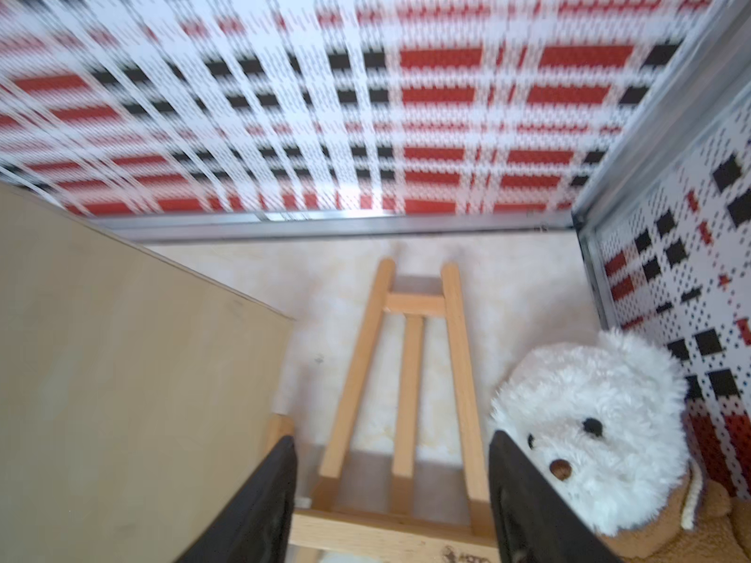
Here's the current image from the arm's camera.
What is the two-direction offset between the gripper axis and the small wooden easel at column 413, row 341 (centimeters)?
right: 3 centimeters; down: 12 centimeters
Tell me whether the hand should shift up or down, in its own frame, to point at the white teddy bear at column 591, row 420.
down
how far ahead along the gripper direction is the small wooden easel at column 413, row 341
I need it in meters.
roughly 0.20 meters
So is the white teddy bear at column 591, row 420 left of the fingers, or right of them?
right
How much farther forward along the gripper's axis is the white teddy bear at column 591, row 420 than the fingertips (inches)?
roughly 4 inches
